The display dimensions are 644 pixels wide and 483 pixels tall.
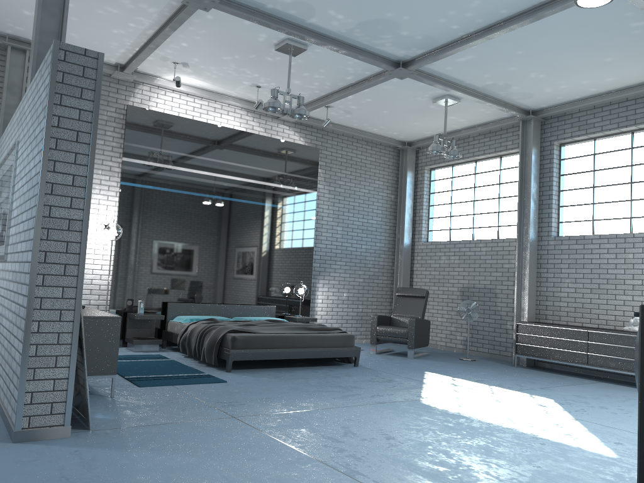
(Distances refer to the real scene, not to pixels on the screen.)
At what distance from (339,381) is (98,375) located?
2599 mm

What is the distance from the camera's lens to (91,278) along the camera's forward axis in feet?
25.8

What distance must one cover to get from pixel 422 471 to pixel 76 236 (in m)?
2.59

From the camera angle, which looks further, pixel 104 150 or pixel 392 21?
pixel 104 150

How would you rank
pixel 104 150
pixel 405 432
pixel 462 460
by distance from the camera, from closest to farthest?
pixel 462 460 → pixel 405 432 → pixel 104 150

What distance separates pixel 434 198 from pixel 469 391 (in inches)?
221

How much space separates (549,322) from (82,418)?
693cm

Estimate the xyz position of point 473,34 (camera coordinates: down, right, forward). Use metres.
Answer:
(-2.35, 1.72, 6.32)

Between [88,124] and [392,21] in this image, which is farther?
[392,21]

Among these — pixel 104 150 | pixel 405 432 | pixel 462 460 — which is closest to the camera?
pixel 462 460

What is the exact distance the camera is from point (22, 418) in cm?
338

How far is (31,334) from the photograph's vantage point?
3.42m

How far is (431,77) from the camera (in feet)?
25.0

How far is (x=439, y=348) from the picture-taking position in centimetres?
1028

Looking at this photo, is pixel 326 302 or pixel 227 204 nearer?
pixel 227 204

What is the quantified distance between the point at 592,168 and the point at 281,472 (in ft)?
23.7

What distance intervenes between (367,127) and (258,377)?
18.7 feet

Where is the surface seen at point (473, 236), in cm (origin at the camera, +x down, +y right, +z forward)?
(-9, 275, 1013)

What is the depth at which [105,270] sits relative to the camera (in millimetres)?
7986

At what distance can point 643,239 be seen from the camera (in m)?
7.52

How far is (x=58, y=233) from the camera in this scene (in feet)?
11.6

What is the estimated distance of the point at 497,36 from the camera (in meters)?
6.12

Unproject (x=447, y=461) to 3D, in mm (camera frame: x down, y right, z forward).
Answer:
(1371, 780, 3469)
